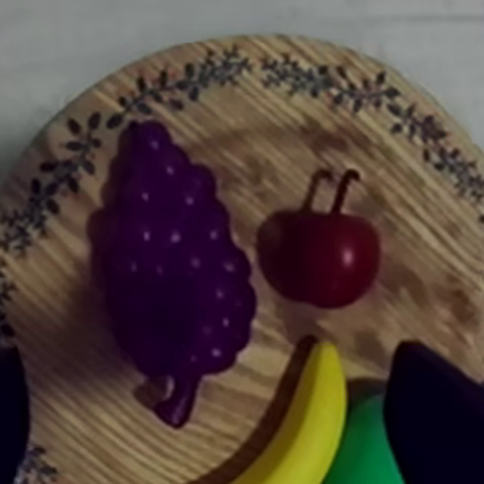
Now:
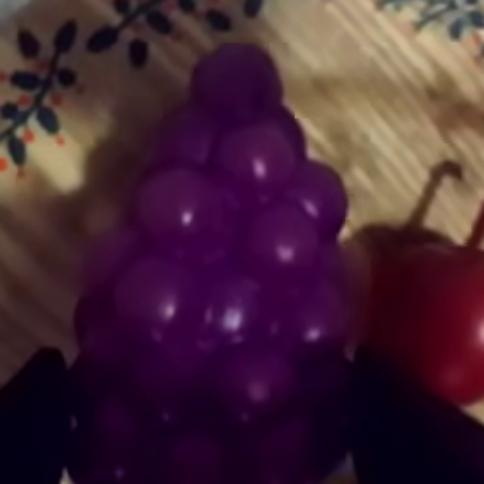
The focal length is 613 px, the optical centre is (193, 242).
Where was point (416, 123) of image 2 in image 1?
[298, 149]
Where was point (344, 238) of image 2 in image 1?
[262, 221]
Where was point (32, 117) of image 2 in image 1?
[80, 166]
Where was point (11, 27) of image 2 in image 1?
[63, 117]
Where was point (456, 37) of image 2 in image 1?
[315, 95]
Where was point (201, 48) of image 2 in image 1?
[168, 121]
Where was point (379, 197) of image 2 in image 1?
[281, 195]
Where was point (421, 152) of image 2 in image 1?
[304, 166]
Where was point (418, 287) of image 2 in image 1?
[303, 234]
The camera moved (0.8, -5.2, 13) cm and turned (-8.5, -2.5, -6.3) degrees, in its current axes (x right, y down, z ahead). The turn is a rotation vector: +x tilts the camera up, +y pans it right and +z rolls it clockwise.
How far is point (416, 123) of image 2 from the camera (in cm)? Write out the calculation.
In image 1: (298, 149)
Lens distortion: too large to triangulate
Estimated depth ≈ 18.1 cm
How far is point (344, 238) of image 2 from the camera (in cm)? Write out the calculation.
In image 1: (262, 221)
Lens distortion: small
Without the rotation = (262, 221) rotated by (8.5, 2.5, 6.3) degrees = (298, 138)
Shift in y = 138 - 238 = -100 px
Pixels from centre = 138 - 242 = -104 px
Depth = (focal length * move down - pixels from centre * move ahead) / shift = (613 * (-5.2) - (-104) * 13) / (-100) = (-3187.6 - (-1352)) / (-100) = -1835.6 / (-100) = 18.4 cm
